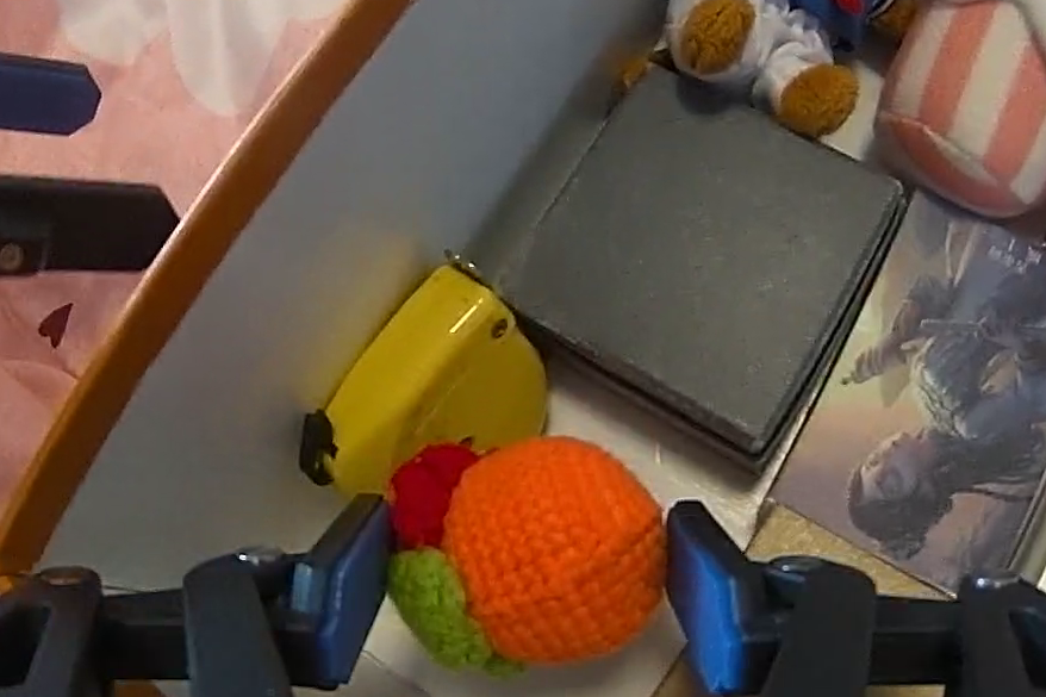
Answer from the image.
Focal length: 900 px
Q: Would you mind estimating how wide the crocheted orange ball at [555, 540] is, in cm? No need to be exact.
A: 3
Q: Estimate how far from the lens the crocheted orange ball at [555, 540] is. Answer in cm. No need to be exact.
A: 13
